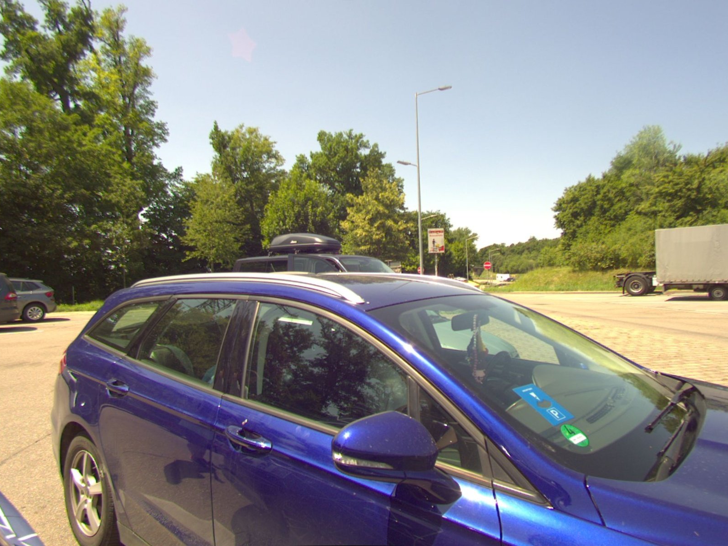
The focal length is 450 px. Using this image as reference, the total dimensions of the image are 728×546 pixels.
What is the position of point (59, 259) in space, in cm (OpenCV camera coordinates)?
(-1783, -80, 2607)

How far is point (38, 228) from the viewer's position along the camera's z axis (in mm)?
27909

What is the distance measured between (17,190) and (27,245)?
2.94 meters

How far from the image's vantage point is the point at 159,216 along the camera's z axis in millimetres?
37669

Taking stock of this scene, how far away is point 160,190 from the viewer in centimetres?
4003

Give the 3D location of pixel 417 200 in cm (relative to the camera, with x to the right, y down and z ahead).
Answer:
(314, -419, 2698)

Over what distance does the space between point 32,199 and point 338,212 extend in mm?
43971

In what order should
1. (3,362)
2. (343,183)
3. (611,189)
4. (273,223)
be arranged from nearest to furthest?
(3,362)
(273,223)
(611,189)
(343,183)

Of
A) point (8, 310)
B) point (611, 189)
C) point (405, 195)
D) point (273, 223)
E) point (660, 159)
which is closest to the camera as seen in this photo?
point (8, 310)

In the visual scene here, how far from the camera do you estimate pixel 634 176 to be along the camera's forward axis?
49.3 meters

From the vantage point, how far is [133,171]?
125ft

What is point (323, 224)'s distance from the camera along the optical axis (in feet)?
116

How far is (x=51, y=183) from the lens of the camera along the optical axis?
25395 mm

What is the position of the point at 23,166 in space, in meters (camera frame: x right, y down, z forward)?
(-18.88, -5.71, 24.58)

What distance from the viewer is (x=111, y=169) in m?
31.4

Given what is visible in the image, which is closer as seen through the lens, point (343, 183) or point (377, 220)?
point (377, 220)

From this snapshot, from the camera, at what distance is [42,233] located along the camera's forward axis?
2378 cm

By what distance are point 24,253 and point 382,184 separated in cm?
2132

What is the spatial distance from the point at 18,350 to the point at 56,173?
2223 cm

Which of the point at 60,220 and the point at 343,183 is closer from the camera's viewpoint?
the point at 60,220

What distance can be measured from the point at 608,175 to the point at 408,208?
35.3m

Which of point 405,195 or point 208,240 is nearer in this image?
point 405,195

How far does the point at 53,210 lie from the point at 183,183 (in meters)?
21.0
